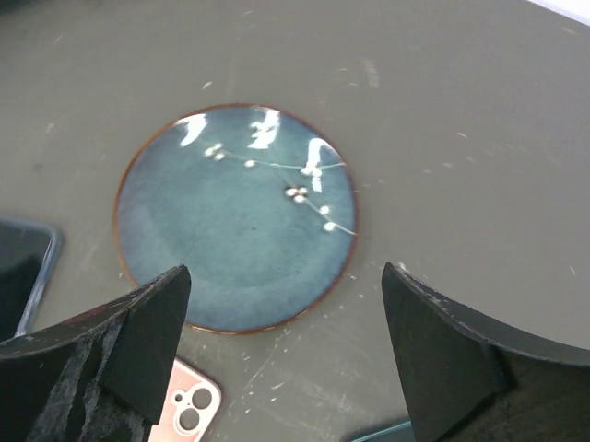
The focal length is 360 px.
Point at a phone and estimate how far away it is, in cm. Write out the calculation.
Pixel: (29, 243)
Edges: (31, 221), (31, 321)
Span in pixels = 321 - 221 = 100 px
Real span ≈ 8.9 cm
Depth = focal length × real span / span in pixels = 360 × 8.9 / 100 = 32.0 cm
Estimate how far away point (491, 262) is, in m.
0.35
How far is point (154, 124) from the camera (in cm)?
36.2
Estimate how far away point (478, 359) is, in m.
0.07
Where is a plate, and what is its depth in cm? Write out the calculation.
Pixel: (236, 193)
Edges: (145, 145), (330, 287)
Span in pixels = √((330 - 145)² + (287 - 145)²) = 233 px
Real span ≈ 20.9 cm
Depth = focal length × real span / span in pixels = 360 × 20.9 / 233 = 32.3 cm
